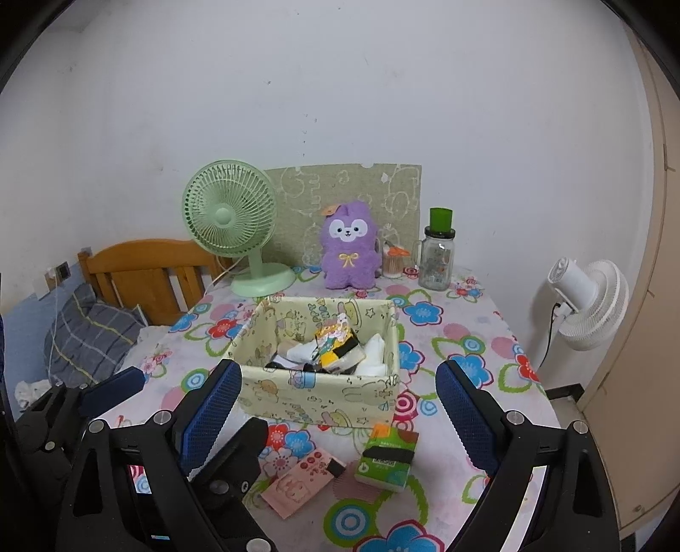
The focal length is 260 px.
**Question:** Can the hand, opened 88 mm, get around the purple plush toy? Answer yes or no.
**Answer:** no

**Question:** What's the z-distance of the green tissue pack from the camera? Tell me briefly.
**Answer:** About 225 mm.

**Question:** which of the purple plush toy and the pale yellow cartoon-print fabric box does the camera see from farther away
Answer in a sentence.
**Answer:** The purple plush toy is deeper.

